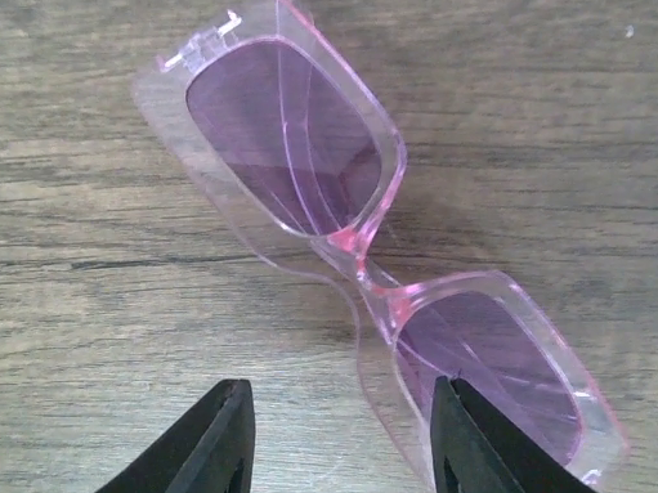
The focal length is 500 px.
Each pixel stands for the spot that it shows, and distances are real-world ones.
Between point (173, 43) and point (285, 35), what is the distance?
0.038 meters

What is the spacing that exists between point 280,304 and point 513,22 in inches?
3.93

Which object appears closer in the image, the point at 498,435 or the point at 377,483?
the point at 498,435

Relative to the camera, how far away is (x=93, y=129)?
0.145 meters

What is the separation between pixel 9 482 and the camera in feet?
0.501

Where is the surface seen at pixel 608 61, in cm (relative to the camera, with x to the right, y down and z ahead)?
(7.4, -4.9, 12.9)

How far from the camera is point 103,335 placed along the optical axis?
0.484 ft

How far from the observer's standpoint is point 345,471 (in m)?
0.142

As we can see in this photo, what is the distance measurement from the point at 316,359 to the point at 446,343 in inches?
1.42

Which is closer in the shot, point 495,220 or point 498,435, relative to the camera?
point 498,435

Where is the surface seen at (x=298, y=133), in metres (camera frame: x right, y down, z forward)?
(-0.009, -0.032, 0.139)

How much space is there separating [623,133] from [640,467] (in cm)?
8.9

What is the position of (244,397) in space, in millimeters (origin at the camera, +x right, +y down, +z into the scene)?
(-15, 27, 92)

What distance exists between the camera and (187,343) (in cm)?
14.5

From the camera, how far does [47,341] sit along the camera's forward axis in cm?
15.0

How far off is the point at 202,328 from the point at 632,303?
117 millimetres

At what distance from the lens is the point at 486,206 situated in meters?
0.135

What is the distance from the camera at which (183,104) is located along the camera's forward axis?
0.138 metres

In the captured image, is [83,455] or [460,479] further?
[83,455]

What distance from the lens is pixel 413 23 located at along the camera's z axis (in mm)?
134

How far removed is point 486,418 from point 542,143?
0.279 ft
